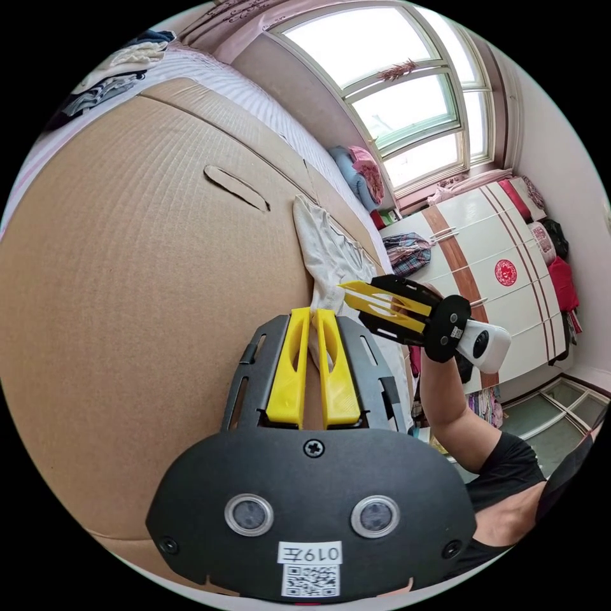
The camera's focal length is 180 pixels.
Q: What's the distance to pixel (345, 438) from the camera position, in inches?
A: 1.9 inches
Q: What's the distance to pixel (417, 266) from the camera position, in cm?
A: 227.5 centimeters
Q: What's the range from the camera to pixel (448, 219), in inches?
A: 83.3 inches
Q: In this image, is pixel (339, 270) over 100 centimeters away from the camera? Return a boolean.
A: false
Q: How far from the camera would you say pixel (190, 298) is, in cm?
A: 13.9 centimeters
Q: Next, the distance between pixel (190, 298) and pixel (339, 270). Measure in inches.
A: 13.9 inches
